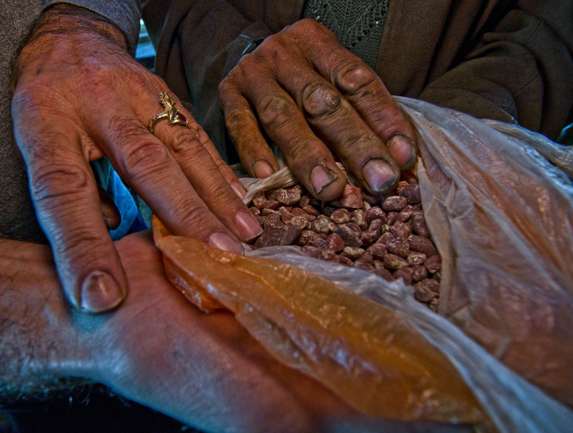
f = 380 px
how far is it the rough red stone at (278, 236) to the pile of pink gemstone at (356, 233)
Answer: I get 2.0 inches.
how far is it the point at (60, 209) to the gold ring at (168, 113)
Answer: I get 3.7 inches.
how far is it the point at (413, 48) to the point at (483, 107)
Answer: I get 3.2 inches.
quick check: the pile of pink gemstone or the point at (60, 209) closer to cam?
Answer: Closer: the point at (60, 209)
Where along the depth axis is the rough red stone at (278, 236), counting from the camera?
Answer: That's 9.2 inches.
